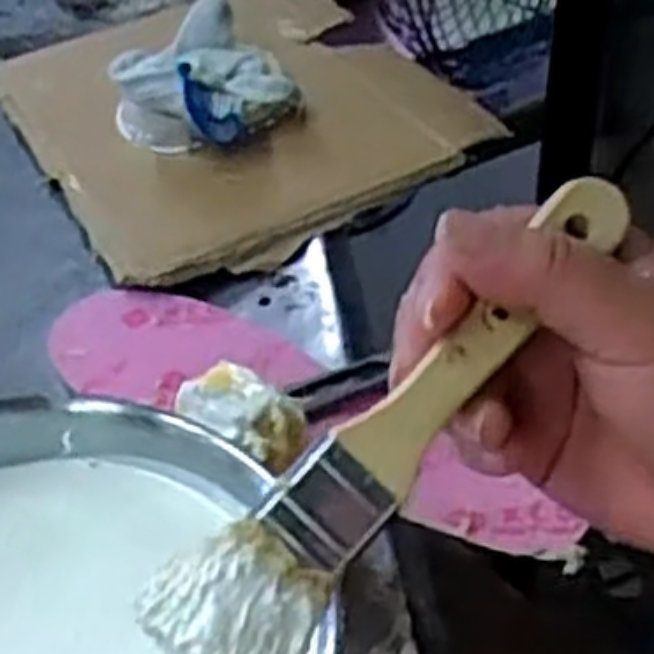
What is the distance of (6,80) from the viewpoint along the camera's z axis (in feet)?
2.580

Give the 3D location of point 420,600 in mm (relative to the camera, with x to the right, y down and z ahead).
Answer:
(35, 105, 481)

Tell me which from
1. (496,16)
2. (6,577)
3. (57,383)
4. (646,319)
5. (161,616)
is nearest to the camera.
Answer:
(161,616)

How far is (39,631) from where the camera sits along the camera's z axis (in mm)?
369

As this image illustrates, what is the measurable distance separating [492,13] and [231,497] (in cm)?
129.6

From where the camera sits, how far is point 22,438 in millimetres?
409

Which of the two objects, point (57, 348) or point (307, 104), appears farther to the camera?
point (307, 104)

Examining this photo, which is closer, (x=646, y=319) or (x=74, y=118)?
(x=646, y=319)

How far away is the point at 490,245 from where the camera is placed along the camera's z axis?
0.298m

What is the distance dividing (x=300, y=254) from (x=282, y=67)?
0.156m

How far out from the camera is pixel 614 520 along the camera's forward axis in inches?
13.32

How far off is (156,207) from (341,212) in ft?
0.331

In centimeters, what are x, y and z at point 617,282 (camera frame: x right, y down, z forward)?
(7.0, -1.1, 30.1)

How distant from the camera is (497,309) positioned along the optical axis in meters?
0.306

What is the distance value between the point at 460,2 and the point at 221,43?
90.2 centimetres

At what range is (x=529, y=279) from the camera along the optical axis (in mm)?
296

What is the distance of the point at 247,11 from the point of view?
0.839 metres

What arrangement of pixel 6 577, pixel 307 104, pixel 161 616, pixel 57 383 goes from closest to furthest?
pixel 161 616
pixel 6 577
pixel 57 383
pixel 307 104

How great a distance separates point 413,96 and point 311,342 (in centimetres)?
21.7

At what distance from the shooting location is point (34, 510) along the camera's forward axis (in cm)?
40.2

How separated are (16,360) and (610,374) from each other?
1.196 feet

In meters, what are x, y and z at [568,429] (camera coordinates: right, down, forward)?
(0.065, 0.027, 0.339)
